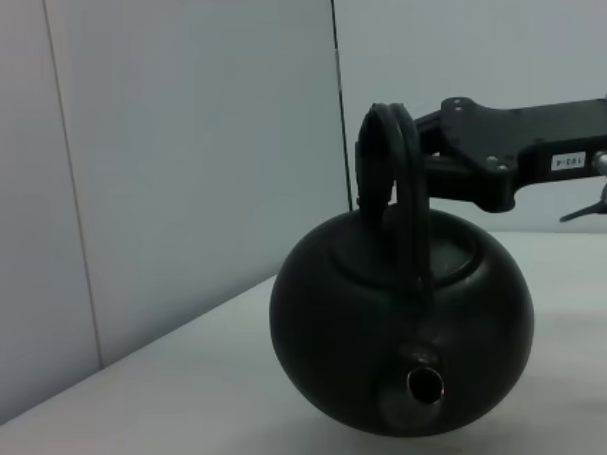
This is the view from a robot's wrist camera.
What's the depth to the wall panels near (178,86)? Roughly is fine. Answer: 72 cm
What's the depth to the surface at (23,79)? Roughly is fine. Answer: 58 cm
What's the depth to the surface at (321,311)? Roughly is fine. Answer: 39 cm
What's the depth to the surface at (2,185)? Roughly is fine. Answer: 57 cm
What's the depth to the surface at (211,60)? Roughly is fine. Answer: 75 cm
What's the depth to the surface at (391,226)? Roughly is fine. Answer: 41 cm
